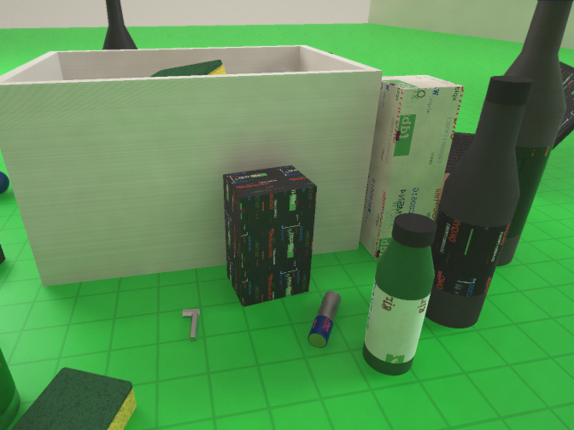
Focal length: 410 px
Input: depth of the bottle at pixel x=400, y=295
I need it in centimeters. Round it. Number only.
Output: 32
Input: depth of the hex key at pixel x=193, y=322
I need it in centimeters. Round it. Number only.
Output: 39
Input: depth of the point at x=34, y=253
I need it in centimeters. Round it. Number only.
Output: 42
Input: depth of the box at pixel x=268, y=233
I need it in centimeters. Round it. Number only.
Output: 40
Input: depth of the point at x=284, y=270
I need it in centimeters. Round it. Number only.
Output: 43
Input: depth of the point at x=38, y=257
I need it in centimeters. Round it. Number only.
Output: 42
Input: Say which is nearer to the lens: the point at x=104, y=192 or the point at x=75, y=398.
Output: point at x=75, y=398
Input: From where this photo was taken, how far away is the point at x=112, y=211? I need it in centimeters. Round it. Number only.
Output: 42
